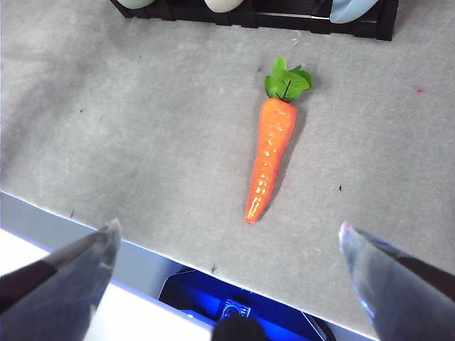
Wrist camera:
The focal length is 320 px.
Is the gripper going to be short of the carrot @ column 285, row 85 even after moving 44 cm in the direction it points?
no
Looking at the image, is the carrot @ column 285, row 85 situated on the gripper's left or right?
right
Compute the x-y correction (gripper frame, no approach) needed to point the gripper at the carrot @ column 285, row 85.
5.7 cm right, then 3.2 cm up
